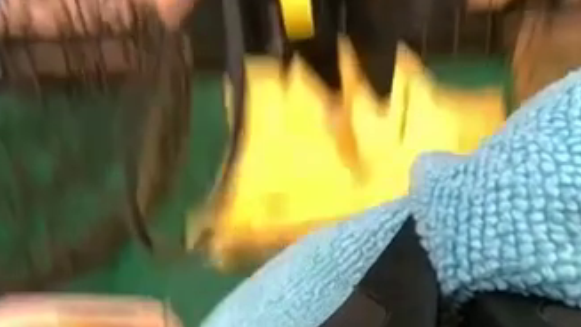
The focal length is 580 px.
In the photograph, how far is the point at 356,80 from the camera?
14.96 inches

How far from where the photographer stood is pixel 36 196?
0.541 m

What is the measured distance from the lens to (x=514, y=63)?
1.584 feet

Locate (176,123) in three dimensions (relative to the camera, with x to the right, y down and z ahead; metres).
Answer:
(-0.081, -0.030, 0.438)

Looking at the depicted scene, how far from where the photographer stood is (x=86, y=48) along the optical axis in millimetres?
616

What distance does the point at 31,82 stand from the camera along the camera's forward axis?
2.029ft

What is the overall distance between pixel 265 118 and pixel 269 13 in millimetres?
194

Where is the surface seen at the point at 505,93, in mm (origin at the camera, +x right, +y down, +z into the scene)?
(195, -64, 499)

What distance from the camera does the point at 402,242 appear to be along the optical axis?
91mm

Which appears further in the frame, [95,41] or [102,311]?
[95,41]

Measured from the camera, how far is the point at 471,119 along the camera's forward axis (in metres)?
0.469

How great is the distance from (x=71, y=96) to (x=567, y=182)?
58.3 centimetres

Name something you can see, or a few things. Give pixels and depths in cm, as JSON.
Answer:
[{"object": "teal blue towel", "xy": [560, 207], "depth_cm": 7.7}]

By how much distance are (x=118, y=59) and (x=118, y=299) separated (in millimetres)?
251

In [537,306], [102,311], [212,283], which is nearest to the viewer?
[537,306]

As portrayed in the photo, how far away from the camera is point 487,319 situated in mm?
68

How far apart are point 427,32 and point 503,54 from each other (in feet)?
0.238
